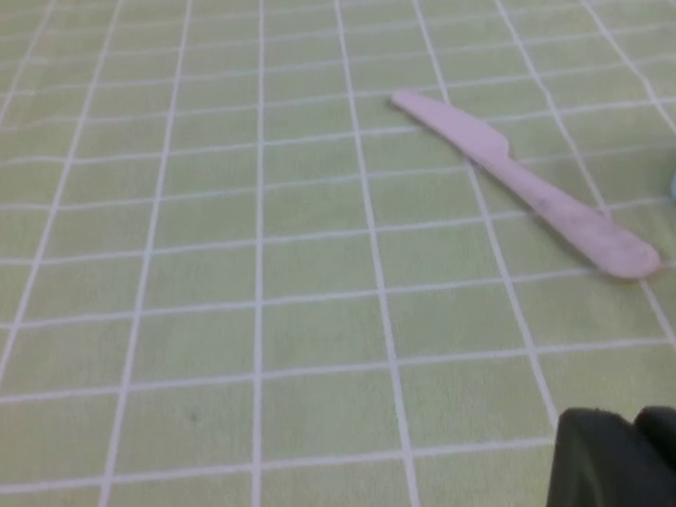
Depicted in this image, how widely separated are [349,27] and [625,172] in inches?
8.68

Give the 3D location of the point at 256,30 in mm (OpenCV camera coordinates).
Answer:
(-52, -142, 546)

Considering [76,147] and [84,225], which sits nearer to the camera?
[84,225]

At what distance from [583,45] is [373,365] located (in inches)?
10.69

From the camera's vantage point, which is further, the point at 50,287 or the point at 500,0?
the point at 500,0

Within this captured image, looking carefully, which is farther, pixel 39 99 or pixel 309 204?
pixel 39 99

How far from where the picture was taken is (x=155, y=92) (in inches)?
19.27

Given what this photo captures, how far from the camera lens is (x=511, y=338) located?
308mm

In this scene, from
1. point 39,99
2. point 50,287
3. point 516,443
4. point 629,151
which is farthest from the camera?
point 39,99

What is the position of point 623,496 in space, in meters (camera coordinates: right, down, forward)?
(0.030, 0.025, 0.089)

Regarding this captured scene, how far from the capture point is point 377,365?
0.302 m

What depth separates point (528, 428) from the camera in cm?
27.5

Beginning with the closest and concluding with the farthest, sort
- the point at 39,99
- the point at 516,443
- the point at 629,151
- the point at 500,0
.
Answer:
the point at 516,443 < the point at 629,151 < the point at 39,99 < the point at 500,0

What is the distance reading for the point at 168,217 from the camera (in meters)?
0.388

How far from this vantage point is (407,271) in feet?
1.126

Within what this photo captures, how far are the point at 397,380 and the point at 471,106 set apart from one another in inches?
7.73

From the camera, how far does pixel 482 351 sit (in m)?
0.304

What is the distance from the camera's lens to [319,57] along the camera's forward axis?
507 mm

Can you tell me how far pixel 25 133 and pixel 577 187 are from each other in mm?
290

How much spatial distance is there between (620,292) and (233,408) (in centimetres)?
15.0

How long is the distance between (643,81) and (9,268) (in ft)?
1.061

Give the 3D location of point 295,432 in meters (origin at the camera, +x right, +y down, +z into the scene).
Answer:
(-0.014, 0.060, 0.281)

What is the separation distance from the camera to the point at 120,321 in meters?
0.333
